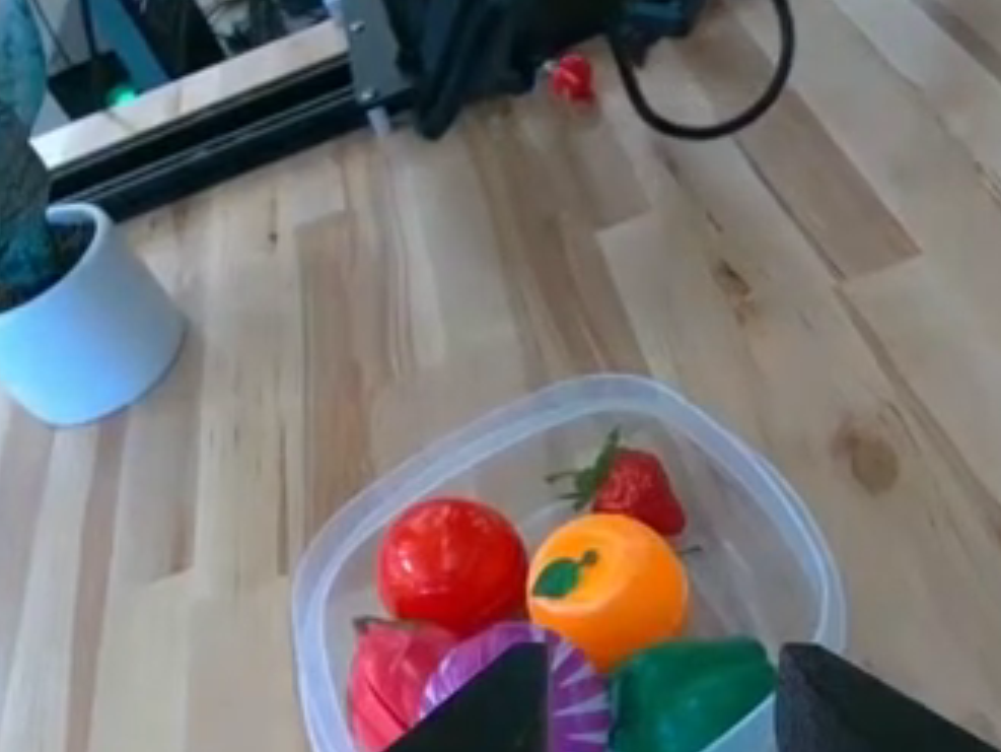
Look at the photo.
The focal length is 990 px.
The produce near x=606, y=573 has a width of 4.9 centimetres.
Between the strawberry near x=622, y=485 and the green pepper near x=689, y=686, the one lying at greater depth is the strawberry.
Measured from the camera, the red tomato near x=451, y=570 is 32.9 centimetres away.
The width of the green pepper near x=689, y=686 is 3.1 centimetres.
